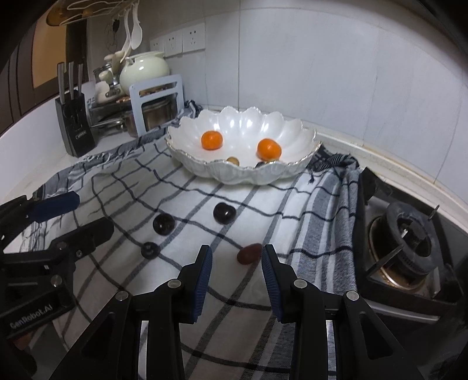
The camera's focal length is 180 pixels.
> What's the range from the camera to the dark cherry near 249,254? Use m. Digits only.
0.184
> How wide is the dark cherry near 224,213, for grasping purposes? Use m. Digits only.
0.028
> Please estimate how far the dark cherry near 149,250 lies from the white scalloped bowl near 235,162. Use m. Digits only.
0.190
